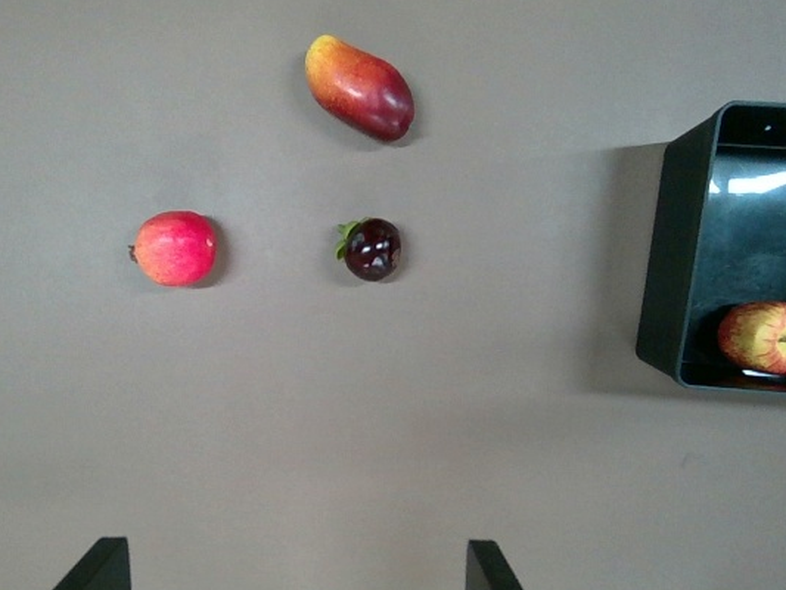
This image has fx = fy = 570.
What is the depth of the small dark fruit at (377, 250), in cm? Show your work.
Real span ≈ 6.3 cm
Edges: (336, 250), (400, 250)
Span in the image = 400 - 336 = 64 px
Depth = focal length · real span / span in the image = 570 · 6.3 / 64 = 56.1 cm
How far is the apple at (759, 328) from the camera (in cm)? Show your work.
Real span ≈ 6.5 cm
Edges: (759, 301), (759, 370)
Span in the image = 370 - 301 = 69 px
Depth = focal length · real span / span in the image = 570 · 6.5 / 69 = 53.7 cm
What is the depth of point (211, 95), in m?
0.589
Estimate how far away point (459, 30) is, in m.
0.563
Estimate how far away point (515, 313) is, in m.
0.602
